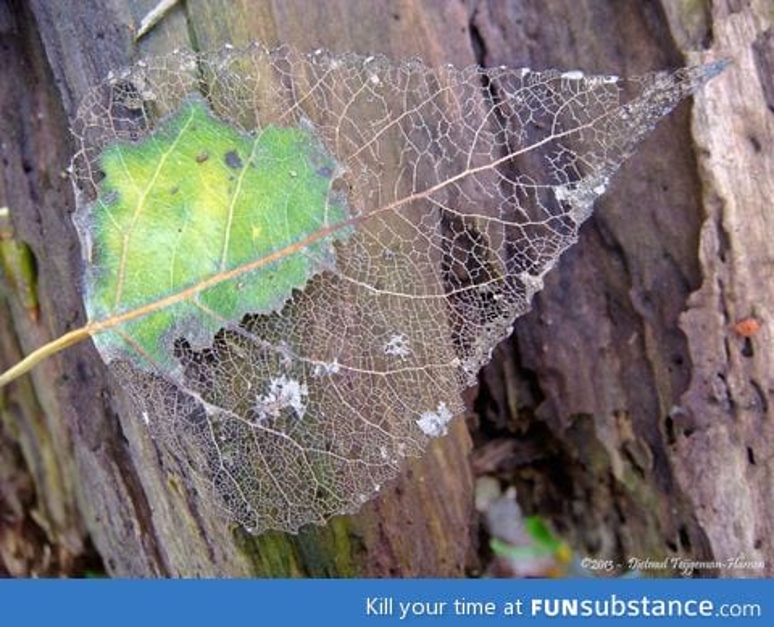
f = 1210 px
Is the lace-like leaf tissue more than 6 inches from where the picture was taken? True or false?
False
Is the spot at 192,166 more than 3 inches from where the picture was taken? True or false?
True
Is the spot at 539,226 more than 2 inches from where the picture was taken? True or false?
True
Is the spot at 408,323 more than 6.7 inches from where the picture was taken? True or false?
False
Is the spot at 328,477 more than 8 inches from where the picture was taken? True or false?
False
